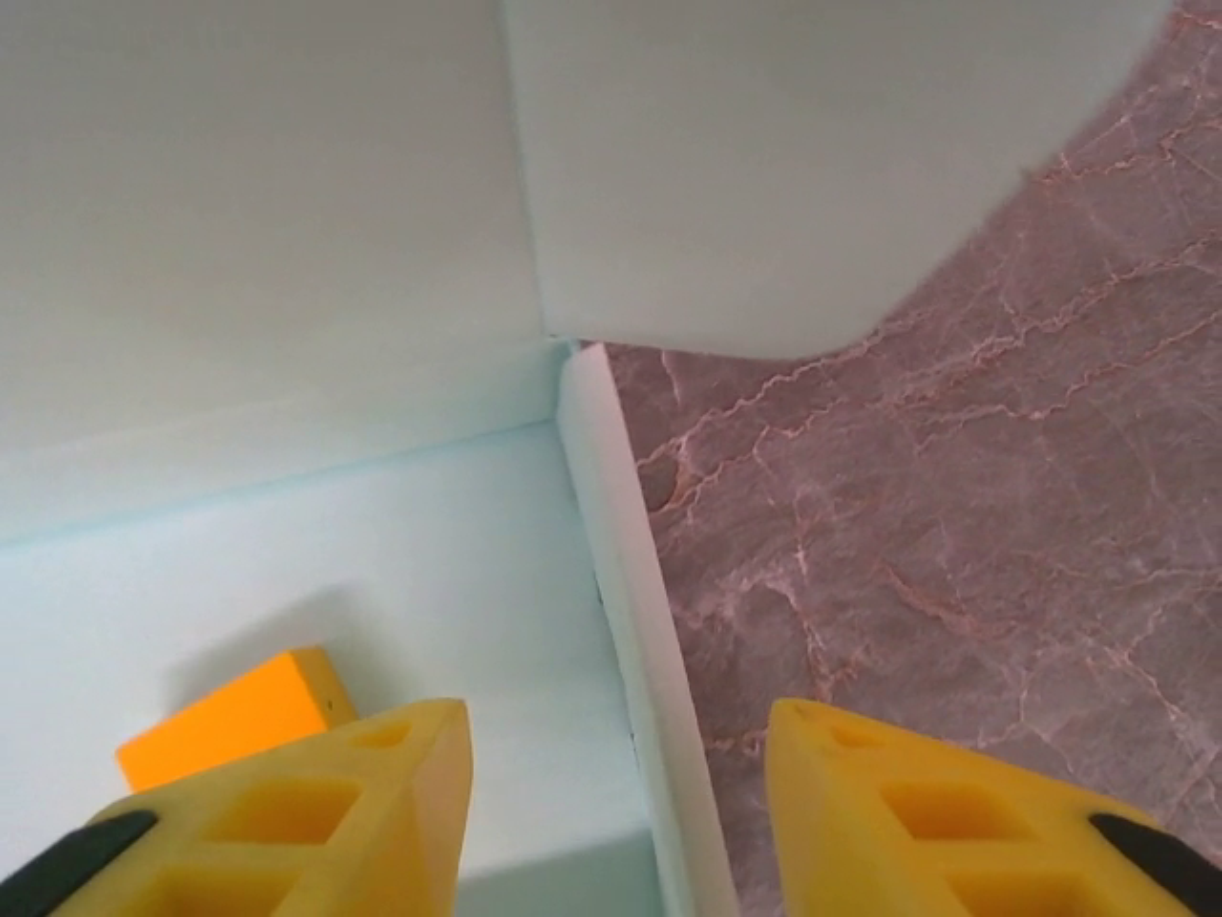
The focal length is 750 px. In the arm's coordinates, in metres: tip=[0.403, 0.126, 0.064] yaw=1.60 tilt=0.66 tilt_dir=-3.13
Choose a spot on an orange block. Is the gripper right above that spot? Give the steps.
Orange block: at (220, 723)
Where the gripper would land: (616, 692)
Offset right in the image ~ -0.065 m
Offset up in the image ~ -0.003 m
Image right, in the arm's axes = (cos(yaw), sin(yaw)) = (cos(1.60), sin(1.60)) = (-0.029, 1.000)
Image up, in the arm's axes = (-sin(yaw), cos(yaw)) = (-1.000, -0.029)
Move = offset right * image right + offset up * image up = -0.065 * (-0.029, 1.000) + (-0.003) * (-1.000, -0.029) = (0.005, -0.065) m
Goal = tip + move = (0.403, 0.126) + (0.005, -0.065) = (0.408, 0.061) m
Length of the move = sqrt(0.005**2 + (-0.065)**2) = 0.065 m
Lined up (within 0.02 m)? 0.065 >= 0.02, so no
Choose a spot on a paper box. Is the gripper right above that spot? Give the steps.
Paper box: at (382, 554)
Where the gripper would land: (616, 692)
Offset right in the image ~ -0.045 m
Offset up in the image ~ 0.025 m
Image right, in the arm's axes = (cos(yaw), sin(yaw)) = (cos(1.60), sin(1.60)) = (-0.029, 1.000)
Image up, in the arm's axes = (-sin(yaw), cos(yaw)) = (-1.000, -0.029)
Move = offset right * image right + offset up * image up = -0.045 * (-0.029, 1.000) + 0.025 * (-1.000, -0.029) = (-0.024, -0.046) m
Goal = tip + move = (0.403, 0.126) + (-0.024, -0.046) = (0.379, 0.080) m
Length of the move = sqrt((-0.024)**2 + (-0.046)**2) = 0.052 m
Lined up (within 0.02 m)? 0.052 >= 0.02, so no
